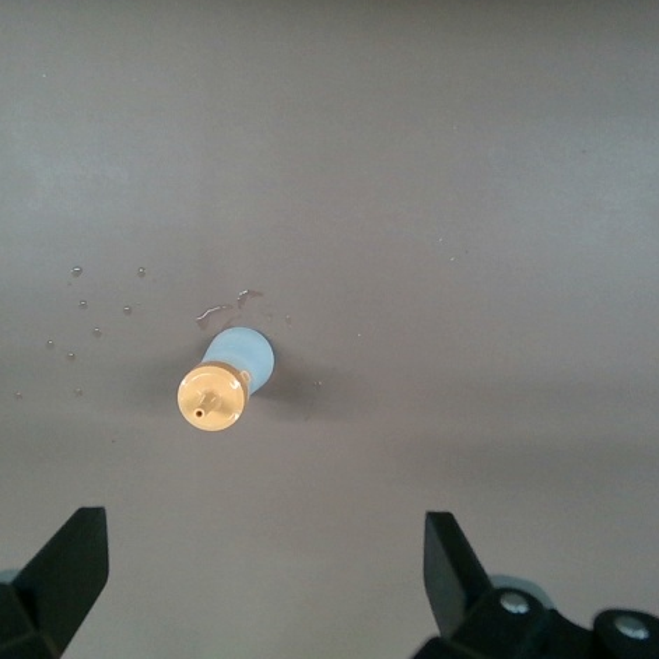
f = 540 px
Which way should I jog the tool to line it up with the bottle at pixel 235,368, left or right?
Left.
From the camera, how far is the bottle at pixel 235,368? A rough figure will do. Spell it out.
Forty-four centimetres.
